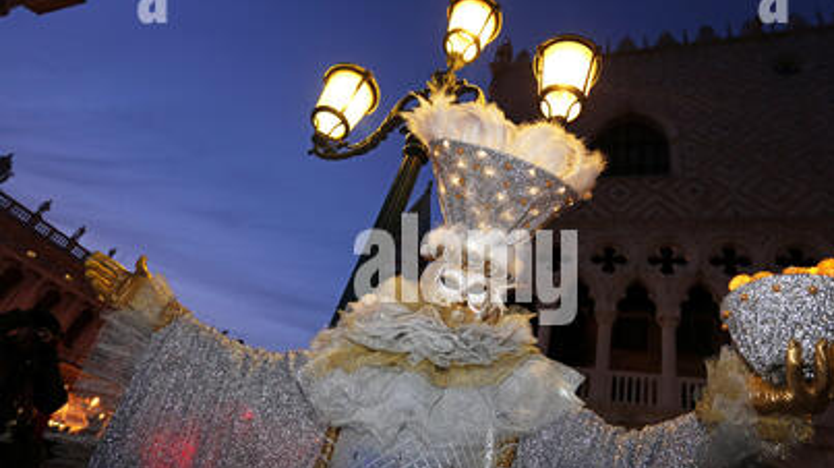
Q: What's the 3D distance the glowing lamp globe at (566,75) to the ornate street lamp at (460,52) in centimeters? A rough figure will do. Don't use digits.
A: Fifty-two centimetres
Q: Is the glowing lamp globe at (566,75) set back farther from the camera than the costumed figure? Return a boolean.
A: True
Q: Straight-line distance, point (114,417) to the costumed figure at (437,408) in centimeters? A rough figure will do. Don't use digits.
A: Eighty-nine centimetres
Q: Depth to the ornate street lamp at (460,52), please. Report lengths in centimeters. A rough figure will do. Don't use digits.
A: Two hundred sixty-eight centimetres
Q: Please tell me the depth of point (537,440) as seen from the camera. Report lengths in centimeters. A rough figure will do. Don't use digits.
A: One hundred fifty-three centimetres
